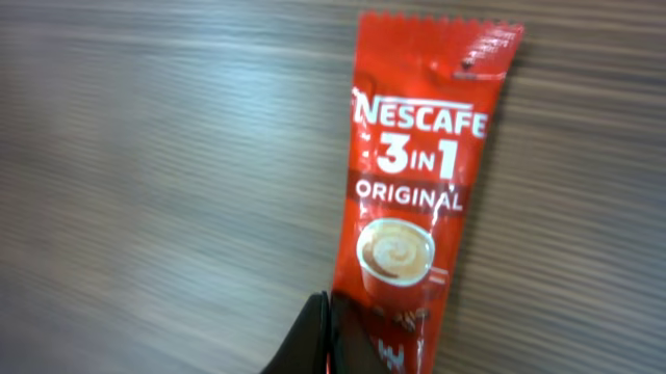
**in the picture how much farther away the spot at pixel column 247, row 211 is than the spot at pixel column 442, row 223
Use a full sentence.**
The front-to-back separation from the spot at pixel column 442, row 223 back to the spot at pixel column 247, row 211 is 3.0 cm.

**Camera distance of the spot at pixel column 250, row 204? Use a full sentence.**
The spot at pixel column 250, row 204 appears at a camera distance of 10.7 cm.

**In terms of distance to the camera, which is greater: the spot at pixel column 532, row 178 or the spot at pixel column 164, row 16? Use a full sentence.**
From the camera's viewpoint, the farther of the spot at pixel column 532, row 178 and the spot at pixel column 164, row 16 is the spot at pixel column 164, row 16.

